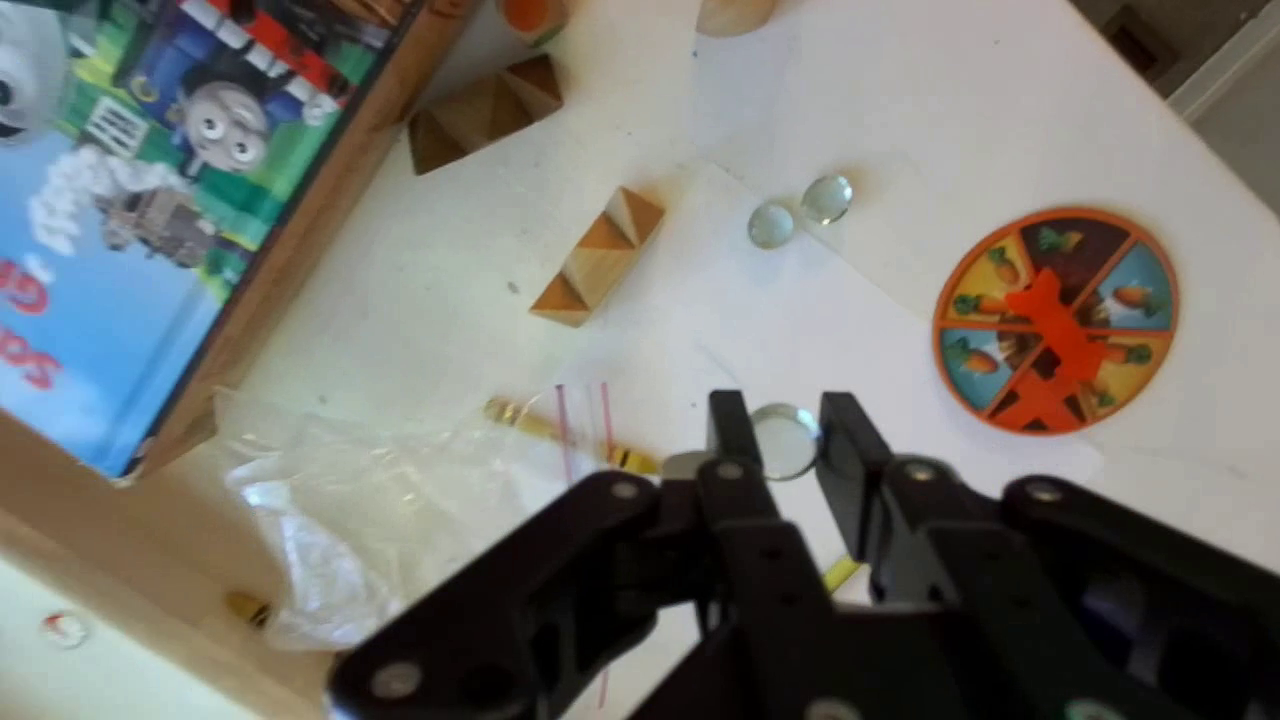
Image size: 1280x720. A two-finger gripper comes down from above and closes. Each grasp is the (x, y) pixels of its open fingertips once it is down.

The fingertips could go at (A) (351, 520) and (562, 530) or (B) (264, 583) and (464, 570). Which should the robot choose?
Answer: B

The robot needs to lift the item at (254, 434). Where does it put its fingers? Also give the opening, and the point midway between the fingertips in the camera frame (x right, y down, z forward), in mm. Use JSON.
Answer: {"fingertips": [[266, 568], [467, 571]], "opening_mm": 88, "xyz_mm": [-117, 88, 310]}

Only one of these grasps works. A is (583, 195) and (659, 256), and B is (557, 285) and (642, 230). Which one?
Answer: A

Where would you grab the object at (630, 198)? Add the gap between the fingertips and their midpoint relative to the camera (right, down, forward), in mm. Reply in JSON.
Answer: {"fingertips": [[556, 226], [640, 289]], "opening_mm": 42, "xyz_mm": [-18, -43, 300]}

